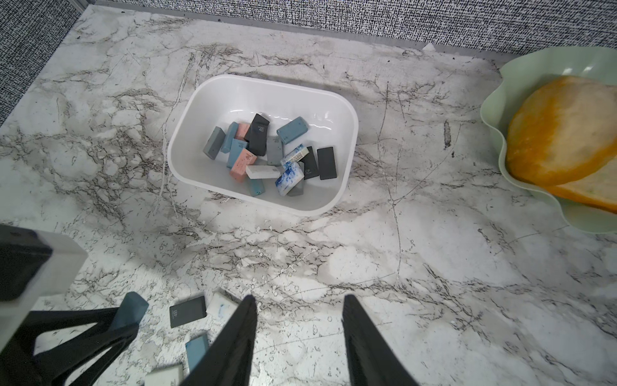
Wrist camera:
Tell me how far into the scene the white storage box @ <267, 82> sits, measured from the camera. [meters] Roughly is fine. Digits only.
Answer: 0.31
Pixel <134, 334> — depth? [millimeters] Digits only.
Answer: 215
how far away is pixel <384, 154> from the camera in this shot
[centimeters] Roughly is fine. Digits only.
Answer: 33
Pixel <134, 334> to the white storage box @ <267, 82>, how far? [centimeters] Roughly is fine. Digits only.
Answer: 32
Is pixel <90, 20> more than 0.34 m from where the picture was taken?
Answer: yes
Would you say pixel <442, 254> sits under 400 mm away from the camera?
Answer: yes
